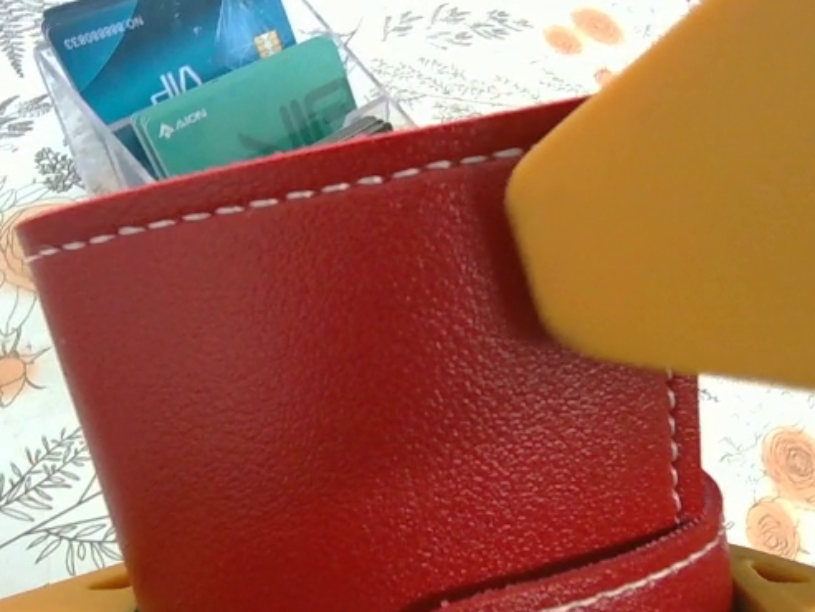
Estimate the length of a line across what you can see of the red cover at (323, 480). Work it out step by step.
Physical span ≈ 5.7 cm
Opposite edges: (118, 526), (694, 398)
Apparent span = √((694 − 118)² + (526 − 398)²) = 590 px
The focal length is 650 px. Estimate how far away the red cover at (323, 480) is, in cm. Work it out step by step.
Distance from the camera = focal length × physical span / apparent span = 650 × 5.7 / 590 = 6.3 cm
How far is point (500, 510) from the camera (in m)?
0.061
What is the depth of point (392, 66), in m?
0.347
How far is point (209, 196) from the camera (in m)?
0.055
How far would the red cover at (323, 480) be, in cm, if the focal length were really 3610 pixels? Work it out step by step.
Distance from the camera = focal length × physical span / apparent span = 3610 × 5.7 / 590 = 34.9 cm
